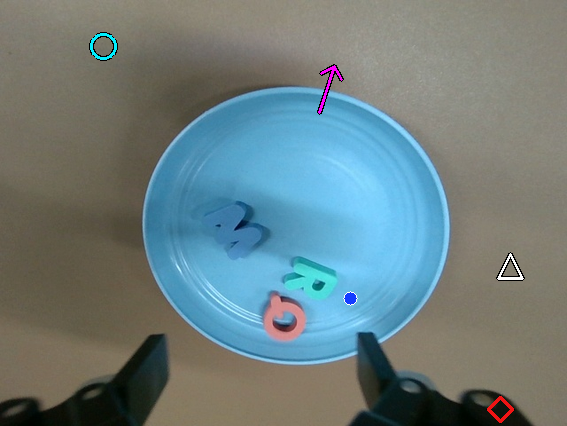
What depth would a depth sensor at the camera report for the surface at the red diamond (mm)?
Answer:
93
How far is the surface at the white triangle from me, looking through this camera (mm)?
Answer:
243
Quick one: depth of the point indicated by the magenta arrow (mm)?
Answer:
202
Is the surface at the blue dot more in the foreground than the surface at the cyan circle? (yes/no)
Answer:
no
